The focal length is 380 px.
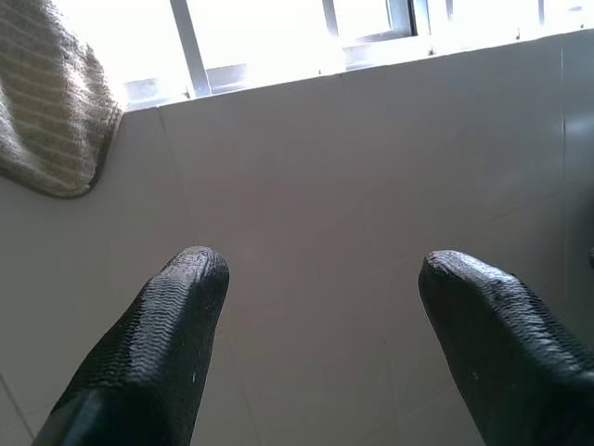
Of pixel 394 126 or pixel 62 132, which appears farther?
pixel 394 126

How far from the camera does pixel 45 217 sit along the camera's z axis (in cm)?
32.4

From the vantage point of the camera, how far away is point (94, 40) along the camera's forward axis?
0.321 meters

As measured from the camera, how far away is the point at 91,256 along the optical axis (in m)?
0.346

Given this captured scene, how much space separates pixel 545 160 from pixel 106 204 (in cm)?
58.7

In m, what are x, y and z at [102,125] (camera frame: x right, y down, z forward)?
(-0.165, -0.081, 0.315)

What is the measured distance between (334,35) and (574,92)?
1.217ft

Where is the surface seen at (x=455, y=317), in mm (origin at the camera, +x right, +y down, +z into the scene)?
(34, 20, 82)

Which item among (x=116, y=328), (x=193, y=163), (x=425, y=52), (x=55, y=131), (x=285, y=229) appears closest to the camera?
(x=116, y=328)

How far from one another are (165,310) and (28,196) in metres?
0.323

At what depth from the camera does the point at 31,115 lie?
0.966 ft

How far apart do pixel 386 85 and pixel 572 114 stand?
0.336 metres

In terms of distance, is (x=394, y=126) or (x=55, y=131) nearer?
(x=55, y=131)

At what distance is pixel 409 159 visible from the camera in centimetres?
46.1

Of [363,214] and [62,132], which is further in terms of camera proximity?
[363,214]

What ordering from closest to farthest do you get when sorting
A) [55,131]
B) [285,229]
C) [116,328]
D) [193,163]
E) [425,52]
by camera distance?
1. [116,328]
2. [55,131]
3. [193,163]
4. [285,229]
5. [425,52]

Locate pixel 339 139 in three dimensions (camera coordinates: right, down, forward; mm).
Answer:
(44, -92, 419)

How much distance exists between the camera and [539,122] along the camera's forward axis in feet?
1.768

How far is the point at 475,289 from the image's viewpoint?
0.077 meters

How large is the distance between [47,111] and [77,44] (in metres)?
0.064

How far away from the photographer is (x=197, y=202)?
373 mm

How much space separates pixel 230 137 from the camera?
0.374 metres

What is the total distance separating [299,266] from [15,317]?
0.274 meters
